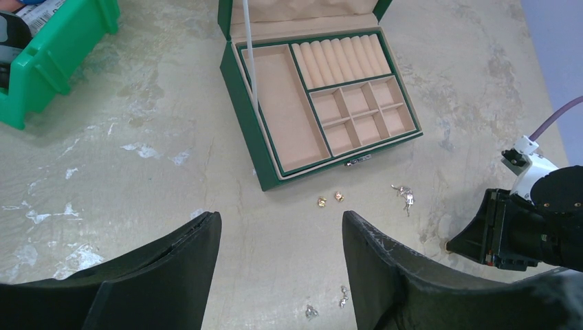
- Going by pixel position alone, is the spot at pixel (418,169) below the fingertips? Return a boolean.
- false
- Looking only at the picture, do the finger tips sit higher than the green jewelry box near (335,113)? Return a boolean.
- false
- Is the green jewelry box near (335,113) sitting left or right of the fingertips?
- right
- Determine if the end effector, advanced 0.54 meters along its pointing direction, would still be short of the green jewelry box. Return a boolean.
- false
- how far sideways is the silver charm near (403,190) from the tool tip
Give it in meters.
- right 0.173 meters
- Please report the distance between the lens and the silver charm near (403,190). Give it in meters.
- 0.450 meters
